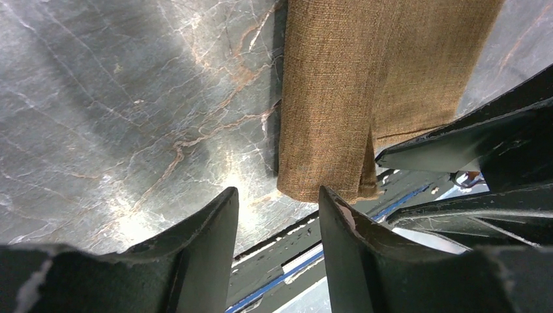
Is the cloth at [381, 55] within 0.041 meters of the gripper's line of approach? Answer yes or no.

no

What is the remaining forward travel for the fingers to reach the cloth at [381, 55]?

about 0.057 meters

